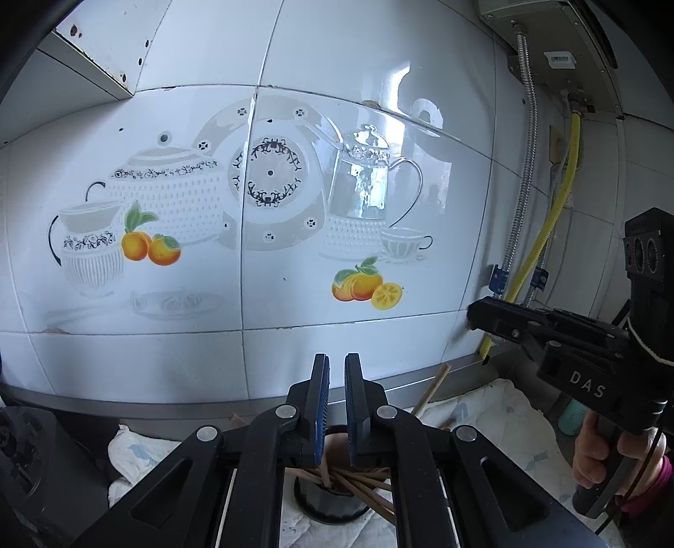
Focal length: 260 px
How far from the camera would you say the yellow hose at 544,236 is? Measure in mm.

Around 330 mm.

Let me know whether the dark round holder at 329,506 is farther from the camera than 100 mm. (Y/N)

Y.

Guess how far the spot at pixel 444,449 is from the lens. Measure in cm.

Estimated at 6.3 cm.

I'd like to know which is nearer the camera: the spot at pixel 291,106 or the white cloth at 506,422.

The spot at pixel 291,106 is closer to the camera.

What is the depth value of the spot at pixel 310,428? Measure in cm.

It's roughly 7.4 cm from the lens.

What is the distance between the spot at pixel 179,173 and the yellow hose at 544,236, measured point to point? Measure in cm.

I'd say 51.4 cm.

